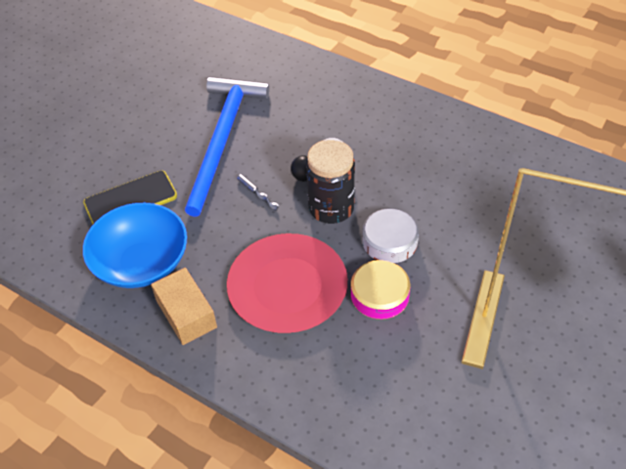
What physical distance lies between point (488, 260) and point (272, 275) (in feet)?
1.076

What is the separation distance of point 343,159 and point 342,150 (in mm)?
18

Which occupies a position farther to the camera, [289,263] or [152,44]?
[152,44]

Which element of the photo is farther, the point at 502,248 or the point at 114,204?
the point at 114,204

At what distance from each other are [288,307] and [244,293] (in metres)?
0.068

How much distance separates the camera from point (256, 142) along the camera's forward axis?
138.5 cm

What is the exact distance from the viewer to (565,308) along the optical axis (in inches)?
45.59

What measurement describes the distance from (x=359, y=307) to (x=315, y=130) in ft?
1.258

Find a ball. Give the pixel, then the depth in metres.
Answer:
(299, 168), 1.294 metres

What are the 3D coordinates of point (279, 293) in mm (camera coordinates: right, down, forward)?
(-50, 87, 1184)

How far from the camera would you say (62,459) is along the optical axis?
187.4 centimetres

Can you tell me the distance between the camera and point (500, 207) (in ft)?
4.193

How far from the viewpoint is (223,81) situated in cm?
144.6

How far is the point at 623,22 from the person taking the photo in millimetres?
2809

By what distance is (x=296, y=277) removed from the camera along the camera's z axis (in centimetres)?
120.0

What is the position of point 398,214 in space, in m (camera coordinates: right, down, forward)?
(0.131, -0.031, 1.230)

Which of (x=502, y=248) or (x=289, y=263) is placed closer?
(x=502, y=248)

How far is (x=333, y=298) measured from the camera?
116.6 centimetres
